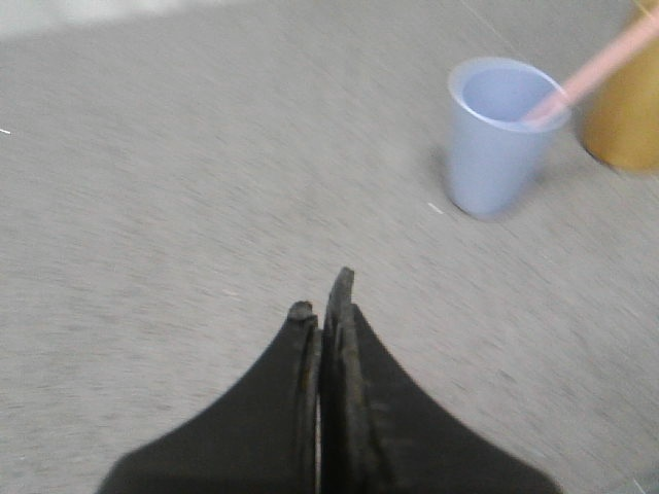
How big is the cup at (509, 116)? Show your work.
Physical size ≈ 11.4 cm
Edges: (509, 59), (509, 206)
Size in the image = 206 − 59 = 147 px
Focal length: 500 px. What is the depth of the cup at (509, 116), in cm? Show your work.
Distance = focal length × physical size ÷ size in the image = 500 × 11.4 ÷ 147 = 38.8 cm
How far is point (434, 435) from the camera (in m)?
0.066
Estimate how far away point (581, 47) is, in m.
0.609
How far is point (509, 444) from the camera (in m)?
0.311
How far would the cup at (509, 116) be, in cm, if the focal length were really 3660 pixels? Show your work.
Distance = focal length × physical size ÷ size in the image = 3660 × 11.4 ÷ 147 = 283.8 cm
